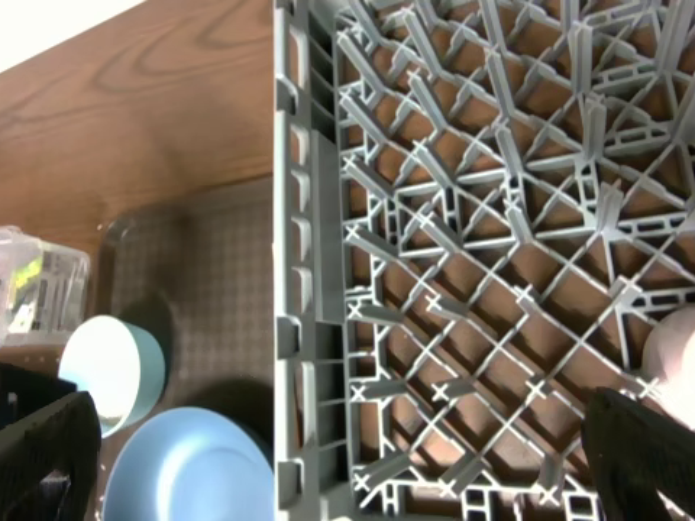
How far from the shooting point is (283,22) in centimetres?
38.2

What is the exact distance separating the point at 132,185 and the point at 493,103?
0.43m

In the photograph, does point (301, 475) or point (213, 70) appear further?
point (213, 70)

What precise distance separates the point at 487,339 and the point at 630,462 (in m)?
0.28

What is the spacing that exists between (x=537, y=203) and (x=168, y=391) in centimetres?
39.4

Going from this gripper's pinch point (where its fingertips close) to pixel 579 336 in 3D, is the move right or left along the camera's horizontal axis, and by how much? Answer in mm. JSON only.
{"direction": "right", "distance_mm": 159}

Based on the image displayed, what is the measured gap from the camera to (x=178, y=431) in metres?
0.44

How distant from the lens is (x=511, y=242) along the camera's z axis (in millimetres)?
350

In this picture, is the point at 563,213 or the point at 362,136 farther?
the point at 362,136

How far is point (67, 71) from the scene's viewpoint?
2.247 feet

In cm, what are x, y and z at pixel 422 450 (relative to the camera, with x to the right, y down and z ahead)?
(5.7, 14.5, 35.9)

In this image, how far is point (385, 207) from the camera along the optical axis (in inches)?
15.64

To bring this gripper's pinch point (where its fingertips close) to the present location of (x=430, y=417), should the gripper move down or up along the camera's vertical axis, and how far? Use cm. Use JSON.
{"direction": "down", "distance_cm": 8.3}

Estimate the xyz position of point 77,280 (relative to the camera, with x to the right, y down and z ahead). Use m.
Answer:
(-0.322, 0.023, 0.555)

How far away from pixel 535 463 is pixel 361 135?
0.985 feet

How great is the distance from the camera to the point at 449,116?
39.4 centimetres

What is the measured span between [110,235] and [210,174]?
15.8 cm

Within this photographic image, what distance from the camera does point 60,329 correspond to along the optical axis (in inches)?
20.90

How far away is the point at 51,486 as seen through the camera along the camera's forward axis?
0.253ft

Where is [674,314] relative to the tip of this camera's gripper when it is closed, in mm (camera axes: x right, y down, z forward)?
(196, -2, 184)

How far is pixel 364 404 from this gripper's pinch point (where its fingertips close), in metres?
0.30

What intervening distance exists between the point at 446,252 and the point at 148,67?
0.48 m

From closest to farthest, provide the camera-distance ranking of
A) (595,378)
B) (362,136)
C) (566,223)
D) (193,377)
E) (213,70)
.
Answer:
(595,378) → (566,223) → (362,136) → (193,377) → (213,70)

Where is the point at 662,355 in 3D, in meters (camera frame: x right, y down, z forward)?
(0.169, 0.051, 0.251)

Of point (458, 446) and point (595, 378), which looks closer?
point (595, 378)

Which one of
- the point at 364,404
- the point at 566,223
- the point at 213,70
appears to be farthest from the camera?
the point at 213,70

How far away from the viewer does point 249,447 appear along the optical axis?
40.2 centimetres
